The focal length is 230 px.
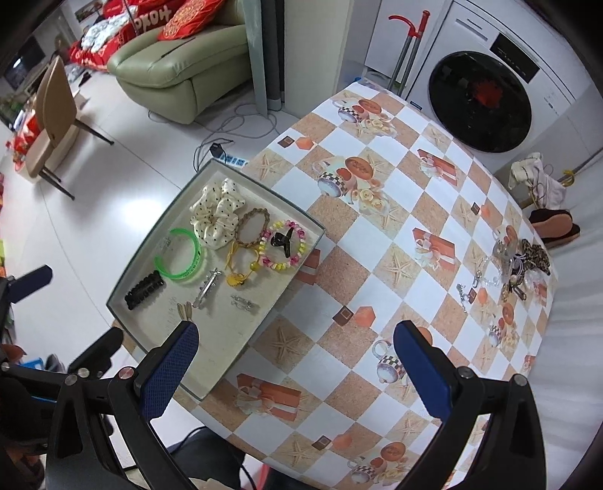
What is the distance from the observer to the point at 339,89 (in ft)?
2.637

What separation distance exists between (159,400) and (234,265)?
0.849 ft

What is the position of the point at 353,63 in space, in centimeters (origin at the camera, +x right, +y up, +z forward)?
(25.1, 83.4, 71.4)

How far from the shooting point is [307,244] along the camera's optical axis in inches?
13.02

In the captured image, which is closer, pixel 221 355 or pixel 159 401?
pixel 159 401

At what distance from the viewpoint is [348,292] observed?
32.2 centimetres

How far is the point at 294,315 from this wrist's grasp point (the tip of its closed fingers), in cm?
18.9

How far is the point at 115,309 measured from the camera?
0.277 m

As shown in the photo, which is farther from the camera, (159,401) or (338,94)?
(338,94)

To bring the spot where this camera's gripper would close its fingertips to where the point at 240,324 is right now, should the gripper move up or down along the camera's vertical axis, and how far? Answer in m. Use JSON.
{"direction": "down", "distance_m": 0.057}

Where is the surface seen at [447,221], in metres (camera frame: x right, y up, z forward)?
(0.276, 0.065, 0.352)

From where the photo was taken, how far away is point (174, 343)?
0.277 feet

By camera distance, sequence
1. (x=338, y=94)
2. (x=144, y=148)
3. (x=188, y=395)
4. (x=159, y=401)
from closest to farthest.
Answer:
(x=159, y=401)
(x=188, y=395)
(x=338, y=94)
(x=144, y=148)

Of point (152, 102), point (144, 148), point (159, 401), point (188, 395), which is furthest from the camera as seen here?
point (144, 148)

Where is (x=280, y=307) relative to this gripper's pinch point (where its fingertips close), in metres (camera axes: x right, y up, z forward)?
(-0.022, -0.033, 0.185)

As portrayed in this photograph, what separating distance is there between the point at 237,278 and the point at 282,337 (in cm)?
10.3

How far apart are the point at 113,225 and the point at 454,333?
138.3cm

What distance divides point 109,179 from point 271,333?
137.2cm

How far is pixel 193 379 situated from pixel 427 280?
1.276ft

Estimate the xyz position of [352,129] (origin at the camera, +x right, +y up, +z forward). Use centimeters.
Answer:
(10.8, 24.2, 38.5)

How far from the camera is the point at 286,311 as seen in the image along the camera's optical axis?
0.313 m

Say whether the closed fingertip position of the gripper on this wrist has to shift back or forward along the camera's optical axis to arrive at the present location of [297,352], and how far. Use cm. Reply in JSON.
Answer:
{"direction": "forward", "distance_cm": 17.2}

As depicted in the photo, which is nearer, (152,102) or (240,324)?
(240,324)

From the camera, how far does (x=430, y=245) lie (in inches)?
13.40

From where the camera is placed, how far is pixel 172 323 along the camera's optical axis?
0.296 metres

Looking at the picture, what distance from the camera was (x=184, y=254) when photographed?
1.047 ft

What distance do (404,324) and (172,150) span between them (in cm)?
129.5
